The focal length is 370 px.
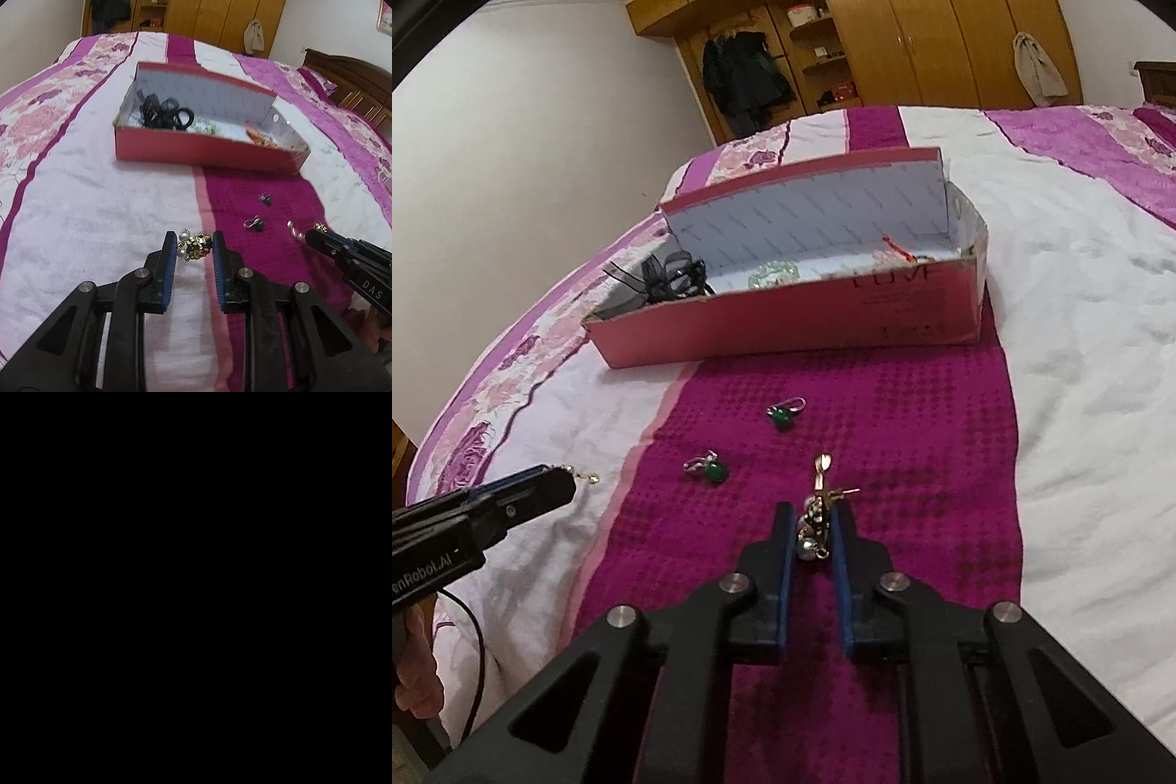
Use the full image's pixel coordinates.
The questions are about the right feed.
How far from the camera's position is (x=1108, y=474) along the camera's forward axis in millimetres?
93

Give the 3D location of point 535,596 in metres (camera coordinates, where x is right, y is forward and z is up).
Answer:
(-0.135, 0.140, -0.104)

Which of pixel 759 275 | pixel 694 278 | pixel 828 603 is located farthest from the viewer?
pixel 759 275

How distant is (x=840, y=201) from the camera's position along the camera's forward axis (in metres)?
0.286

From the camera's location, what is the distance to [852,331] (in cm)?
18.9

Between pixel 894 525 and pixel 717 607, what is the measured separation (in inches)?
2.80

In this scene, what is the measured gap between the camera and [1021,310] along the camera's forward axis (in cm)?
17.3

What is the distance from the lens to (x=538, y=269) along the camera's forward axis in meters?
1.461

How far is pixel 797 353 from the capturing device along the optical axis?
0.206 m

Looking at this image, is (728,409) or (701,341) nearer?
(728,409)

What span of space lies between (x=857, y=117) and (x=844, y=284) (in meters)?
1.178

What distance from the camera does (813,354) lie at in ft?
0.660

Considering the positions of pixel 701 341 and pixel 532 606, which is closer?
pixel 532 606

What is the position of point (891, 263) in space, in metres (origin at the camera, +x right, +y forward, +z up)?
(0.079, 0.258, 0.098)

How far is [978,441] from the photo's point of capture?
4.98 inches

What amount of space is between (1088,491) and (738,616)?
120mm

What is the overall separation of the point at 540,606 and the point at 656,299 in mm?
213
